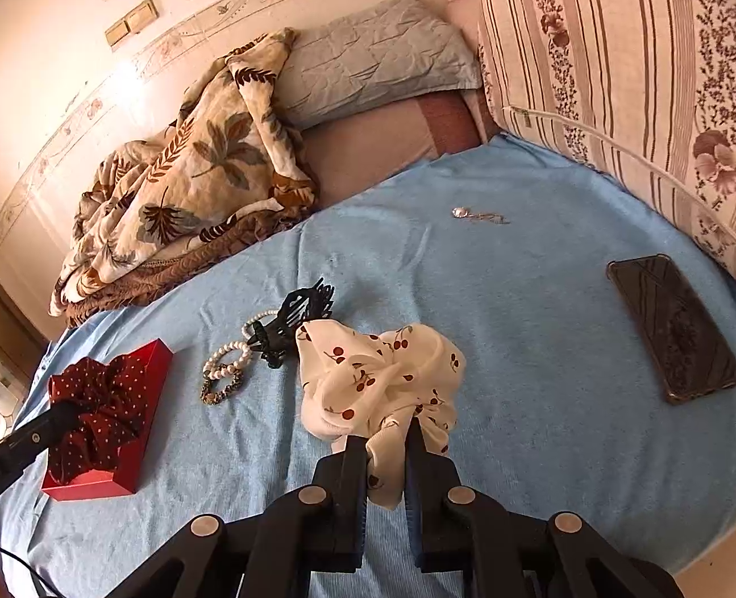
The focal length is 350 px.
how far away is the point at (156, 467) from the camera in this shot
[1] 26.4 inches
[2] 12.0 inches
2
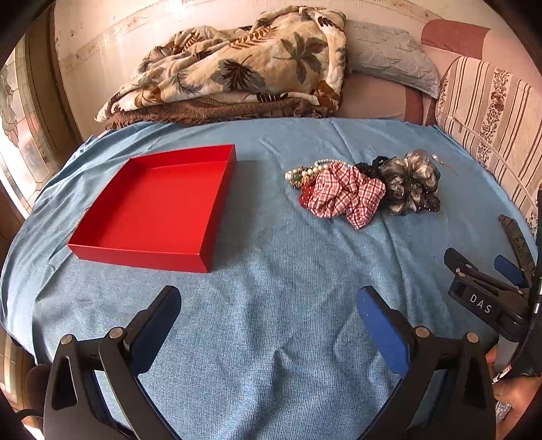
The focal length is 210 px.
how far away is the point at (95, 232) from the camera in this shot
[1] 10.0 inches
[2] 20.9 inches
1
